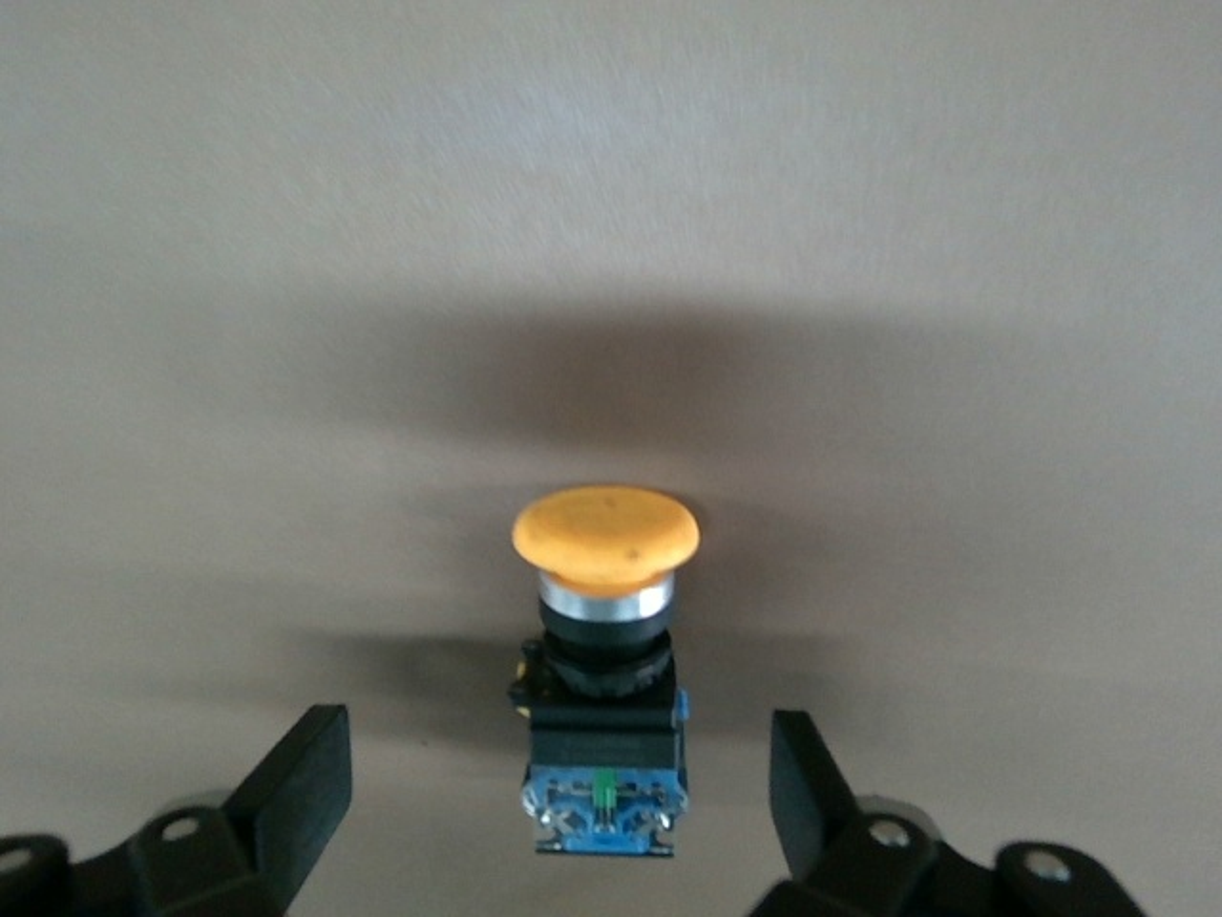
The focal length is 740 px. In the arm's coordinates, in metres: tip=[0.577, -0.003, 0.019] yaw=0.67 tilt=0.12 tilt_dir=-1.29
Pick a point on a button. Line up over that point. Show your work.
Button: at (604, 660)
Going straight down, the gripper lands at: (567, 730)
Offset right in the picture ≈ 0.009 m
Offset up in the picture ≈ 0.019 m
Picture right, in the arm's axes = (cos(yaw), sin(yaw)) = (cos(0.67), sin(0.67)) = (0.784, 0.621)
Picture up, in the arm's axes = (-sin(yaw), cos(yaw)) = (-0.621, 0.784)
Move = offset right · picture right + offset up · picture up = 0.009 · (0.784, 0.621) + 0.019 · (-0.621, 0.784) = (-0.005, 0.020) m
Target = tip + move = (0.577, -0.003) + (-0.005, 0.020) = (0.572, 0.017) m
Distance to move = √((-0.005)² + 0.020²) = 0.021 m
Lined up before moving (within 0.02 m)? 0.021 ≥ 0.02, so no
